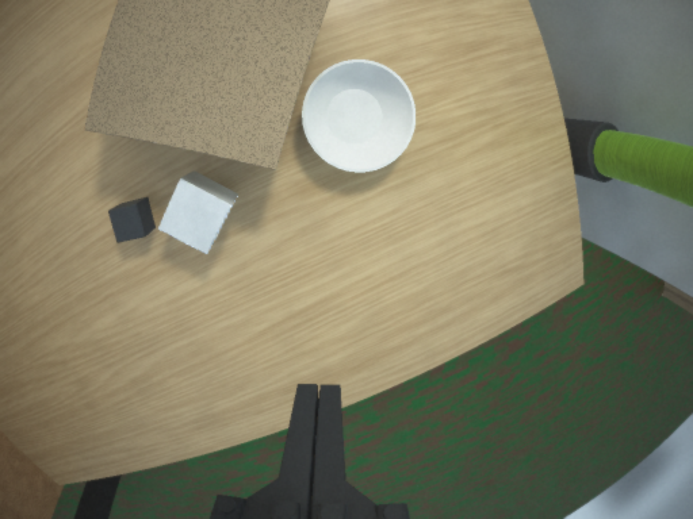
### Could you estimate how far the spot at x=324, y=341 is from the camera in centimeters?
45.2 cm

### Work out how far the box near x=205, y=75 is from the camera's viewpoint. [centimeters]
23.9 cm

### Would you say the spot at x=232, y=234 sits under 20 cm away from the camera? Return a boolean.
false

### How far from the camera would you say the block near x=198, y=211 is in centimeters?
31.1 cm

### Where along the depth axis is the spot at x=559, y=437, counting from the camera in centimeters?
177.8 cm

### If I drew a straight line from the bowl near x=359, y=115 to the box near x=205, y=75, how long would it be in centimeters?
16.9 cm

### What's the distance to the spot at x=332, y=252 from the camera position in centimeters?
40.9 cm

